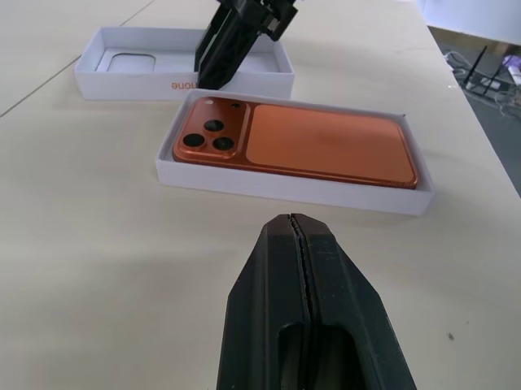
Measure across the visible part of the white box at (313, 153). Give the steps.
Real span: about 16.0 cm
Edges: (167, 134), (426, 168)
Span in pixels = sqrt((426 - 167)^2 + (168 - 134)^2) = 261 px
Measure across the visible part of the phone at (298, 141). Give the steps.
Real span: about 14.4 cm
Edges: (182, 128), (409, 154)
Span in pixels = sqrt((409 - 182)^2 + (154 - 128)^2) = 228 px
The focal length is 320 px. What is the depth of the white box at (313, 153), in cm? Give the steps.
Distance = focal length * real span / span in pixels = 320 * 16.0 / 261 = 19.6 cm
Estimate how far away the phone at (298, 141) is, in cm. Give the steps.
Distance = focal length * real span / span in pixels = 320 * 14.4 / 228 = 20.2 cm
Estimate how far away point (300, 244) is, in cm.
7.4
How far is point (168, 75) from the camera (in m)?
0.235
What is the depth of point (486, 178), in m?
0.219
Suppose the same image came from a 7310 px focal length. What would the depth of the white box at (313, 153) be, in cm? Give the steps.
Distance = focal length * real span / span in pixels = 7310 * 16.0 / 261 = 448.1 cm
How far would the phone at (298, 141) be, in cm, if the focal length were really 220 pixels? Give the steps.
Distance = focal length * real span / span in pixels = 220 * 14.4 / 228 = 13.9 cm
